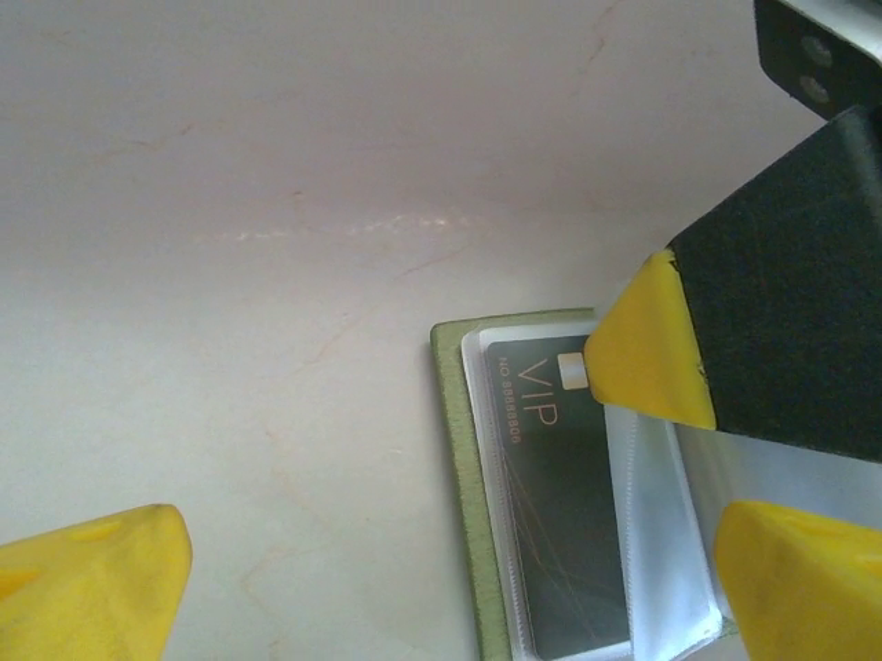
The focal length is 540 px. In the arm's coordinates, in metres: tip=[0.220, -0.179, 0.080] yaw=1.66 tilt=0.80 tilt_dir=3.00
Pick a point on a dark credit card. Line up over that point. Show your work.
Dark credit card: pixel (558, 537)
Spot straight below the gripper: (398, 523)
Gap right in the picture ≈ 0.045 m
Gap up in the picture ≈ -0.005 m
Picture right, in the arm's axes = (cos(yaw), sin(yaw)) = (cos(1.66), sin(1.66)) = (-0.089, 0.996)
Picture up, in the arm's axes = (-sin(yaw), cos(yaw)) = (-0.996, -0.089)
Move = gap right * picture right + gap up * picture up = 0.045 * (-0.089, 0.996) + (-0.005) * (-0.996, -0.089) = (0.001, 0.045) m
Goal = tip + move = (0.220, -0.179) + (0.001, 0.045) = (0.221, -0.134) m
Length of the move = sqrt(0.001^2 + 0.045^2) = 0.045 m
Lined up before the move (within 0.02 m)? 0.045 >= 0.02, so no
